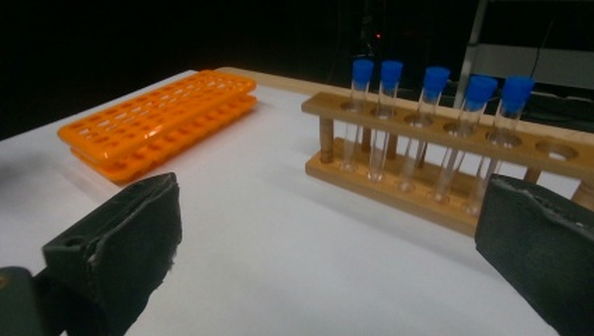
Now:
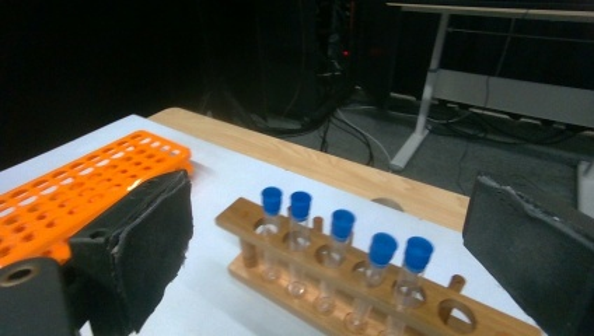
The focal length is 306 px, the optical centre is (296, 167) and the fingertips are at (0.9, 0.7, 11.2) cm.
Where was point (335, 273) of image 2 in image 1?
[426, 130]
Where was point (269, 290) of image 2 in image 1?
[348, 178]
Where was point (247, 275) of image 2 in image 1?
[324, 168]
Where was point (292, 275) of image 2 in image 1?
[370, 166]
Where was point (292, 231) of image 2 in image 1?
[377, 108]
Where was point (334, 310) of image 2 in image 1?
[414, 189]
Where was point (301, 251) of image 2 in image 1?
[390, 119]
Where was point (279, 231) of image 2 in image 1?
[366, 108]
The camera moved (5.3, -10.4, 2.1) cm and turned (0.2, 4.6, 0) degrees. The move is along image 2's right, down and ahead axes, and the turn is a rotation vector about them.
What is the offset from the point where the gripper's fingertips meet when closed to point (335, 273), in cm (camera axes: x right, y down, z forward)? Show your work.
Match in image 1: (426, 130)
Lens distortion: small
With the camera's turn undone = (426, 130) rotated by (-0.2, -4.6, 0) degrees = (398, 132)
Disparity in y = 132 - 273 = -141 px
Pixels from centre = 132 - 167 = -35 px
Depth = (focal length × move down - pixels from centre × move ahead) / disparity = (306 × (-10.4) - (-35) × 2.1) / (-141) = (-3182.4 - (-73.5)) / (-141) = -3108.9 / (-141) = 22.0 cm
Right of the camera = (x - centre x) × depth / focal length = (335 - 296) × 22.0 / 306 = 2.8 cm
Down from the camera = (y - centre y) × depth / focal length = (273 - 167) × 22.0 / 306 = 7.6 cm
From the fingertips = (right, down, depth) - fingertips = (2.8, 7.6, 22.0) - (0.9, 0.7, 11.2) = (1.9, 6.9, 10.8) cm
Between the fingers? no
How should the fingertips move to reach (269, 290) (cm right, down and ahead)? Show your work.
Match in image 1: (348, 178)
Lens distortion: small
With the camera's turn undone = (348, 178) rotated by (-0.2, -4.6, 0) degrees = (323, 179)
Disparity in y = 179 - 290 = -111 px
Pixels from centre = 179 - 167 = 12 px
Depth = (focal length × move down - pixels from centre × move ahead) / disparity = (306 × (-10.4) - 12 × 2.1) / (-111) = (-3182.4 - 25.2) / (-111) = -3207.6 / (-111) = 28.9 cm
Right of the camera = (x - centre x) × depth / focal length = (269 - 296) × 28.9 / 306 = -2.5 cm
Down from the camera = (y - centre y) × depth / focal length = (290 - 167) × 28.9 / 306 = 11.6 cm
From the fingertips = (right, down, depth) - fingertips = (-2.5, 11.6, 28.9) - (0.9, 0.7, 11.2) = (-3.4, 10.9, 17.7) cm
Between the fingers? no
